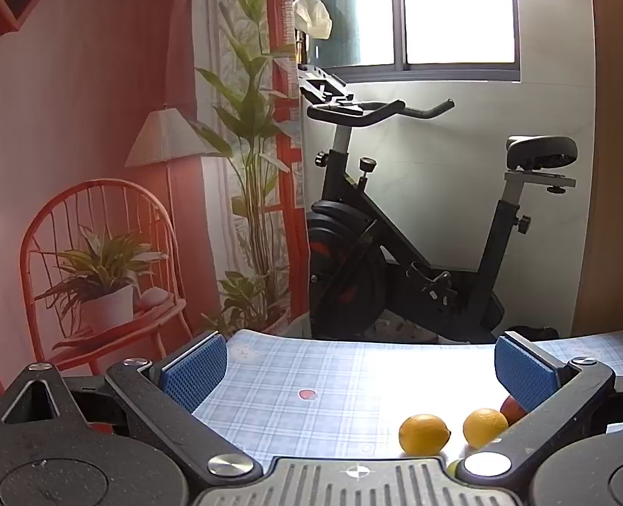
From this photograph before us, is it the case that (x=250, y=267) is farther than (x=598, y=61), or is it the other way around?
(x=250, y=267)

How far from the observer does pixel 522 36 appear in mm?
1249

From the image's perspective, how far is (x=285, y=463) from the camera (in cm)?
6.3

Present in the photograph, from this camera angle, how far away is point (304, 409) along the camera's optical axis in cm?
56.0

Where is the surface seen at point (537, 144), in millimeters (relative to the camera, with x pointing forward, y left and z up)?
(847, -490, 237)

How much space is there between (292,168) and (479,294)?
623 millimetres

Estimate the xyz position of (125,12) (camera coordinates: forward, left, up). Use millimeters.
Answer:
(712, 380, 459)

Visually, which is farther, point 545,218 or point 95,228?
point 545,218

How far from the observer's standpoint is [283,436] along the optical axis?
511mm

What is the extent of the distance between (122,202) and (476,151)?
1.062 metres

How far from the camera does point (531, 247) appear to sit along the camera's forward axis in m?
1.254

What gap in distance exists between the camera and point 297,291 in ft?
4.268

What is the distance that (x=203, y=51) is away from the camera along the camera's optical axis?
86.1 cm

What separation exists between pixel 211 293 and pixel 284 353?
41.1 cm

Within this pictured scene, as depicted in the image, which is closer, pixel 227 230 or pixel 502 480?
pixel 502 480

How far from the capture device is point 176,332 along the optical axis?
978 millimetres

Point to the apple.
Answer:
(509, 410)

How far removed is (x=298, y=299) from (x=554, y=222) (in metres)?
0.817
